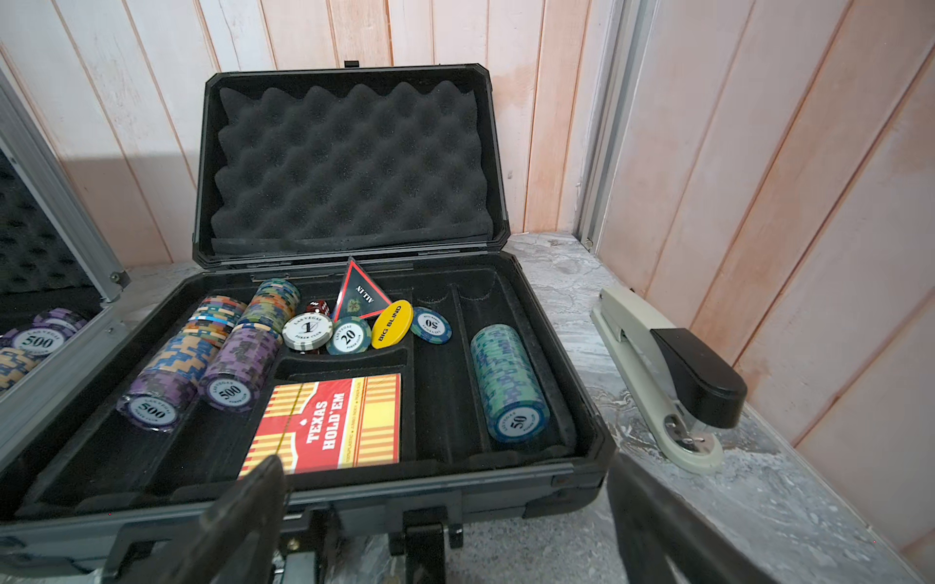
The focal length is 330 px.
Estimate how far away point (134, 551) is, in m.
0.150
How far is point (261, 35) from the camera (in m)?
0.384
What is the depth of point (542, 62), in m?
0.420
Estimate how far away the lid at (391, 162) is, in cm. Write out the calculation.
True size ≈ 33.0 cm
Opposite edges: (200, 171), (498, 158)
Apparent size = √((498 − 200)² + (171 − 158)²) = 298 px
Depth = focal length × true size / apparent size = 330 × 33.0 / 298 = 36.5 cm
